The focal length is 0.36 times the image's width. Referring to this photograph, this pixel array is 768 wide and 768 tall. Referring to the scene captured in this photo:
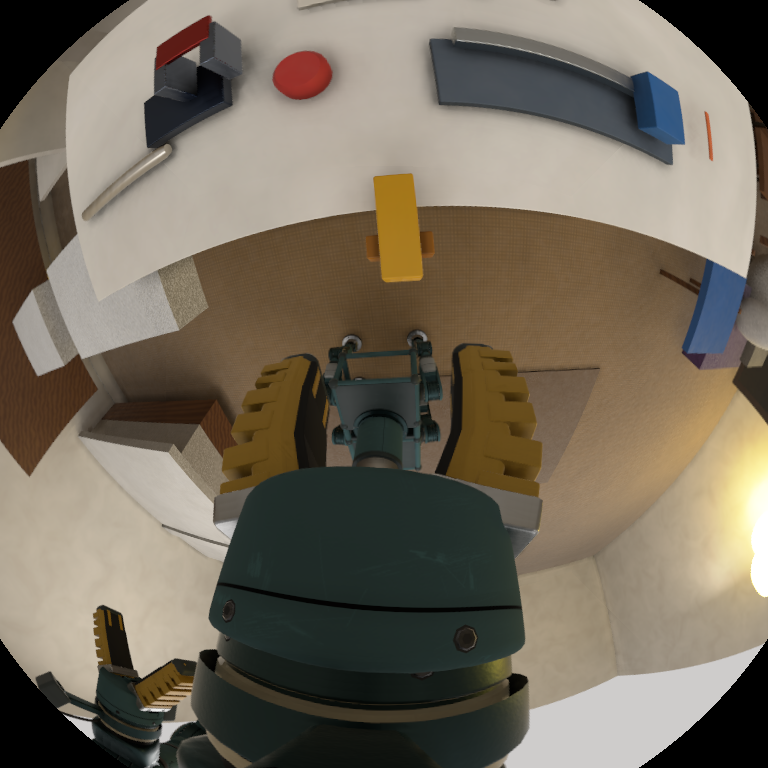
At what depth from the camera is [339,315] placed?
1272mm

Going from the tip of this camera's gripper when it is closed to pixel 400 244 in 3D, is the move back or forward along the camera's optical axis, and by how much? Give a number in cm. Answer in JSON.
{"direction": "forward", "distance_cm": 8.7}

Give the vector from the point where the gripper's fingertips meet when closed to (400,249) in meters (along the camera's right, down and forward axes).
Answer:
(0.013, -0.112, 0.088)

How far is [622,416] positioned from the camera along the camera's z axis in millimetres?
1578

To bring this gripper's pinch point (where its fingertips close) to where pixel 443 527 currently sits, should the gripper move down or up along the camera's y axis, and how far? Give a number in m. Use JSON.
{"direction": "down", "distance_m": 0.019}

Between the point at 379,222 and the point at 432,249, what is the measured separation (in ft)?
0.17

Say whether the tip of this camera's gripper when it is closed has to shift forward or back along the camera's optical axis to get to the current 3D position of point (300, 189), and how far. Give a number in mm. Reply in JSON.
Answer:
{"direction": "forward", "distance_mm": 126}

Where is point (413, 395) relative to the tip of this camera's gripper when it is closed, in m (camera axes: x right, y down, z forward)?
(0.095, 0.034, 0.782)

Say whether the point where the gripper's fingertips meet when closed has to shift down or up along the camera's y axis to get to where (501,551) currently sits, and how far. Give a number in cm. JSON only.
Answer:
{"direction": "down", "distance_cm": 2.7}

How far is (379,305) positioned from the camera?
123.4 cm

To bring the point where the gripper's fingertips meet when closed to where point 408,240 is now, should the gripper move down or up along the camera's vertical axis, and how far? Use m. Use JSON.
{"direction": "up", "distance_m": 0.119}

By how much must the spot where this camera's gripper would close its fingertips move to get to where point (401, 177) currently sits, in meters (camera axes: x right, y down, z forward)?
(0.014, -0.175, 0.069)

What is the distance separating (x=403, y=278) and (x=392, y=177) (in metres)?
0.09

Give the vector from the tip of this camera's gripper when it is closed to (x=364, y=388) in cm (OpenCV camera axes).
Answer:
(-6.3, 1.2, 77.5)

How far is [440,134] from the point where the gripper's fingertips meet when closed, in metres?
0.28

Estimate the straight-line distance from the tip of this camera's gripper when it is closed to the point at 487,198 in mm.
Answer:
263

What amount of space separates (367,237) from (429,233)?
2.15 inches

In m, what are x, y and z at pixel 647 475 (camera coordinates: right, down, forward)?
(3.172, 1.101, 2.137)

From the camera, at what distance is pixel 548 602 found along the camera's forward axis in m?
3.62

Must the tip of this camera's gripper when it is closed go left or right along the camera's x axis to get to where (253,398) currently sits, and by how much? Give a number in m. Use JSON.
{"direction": "left", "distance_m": 0.048}
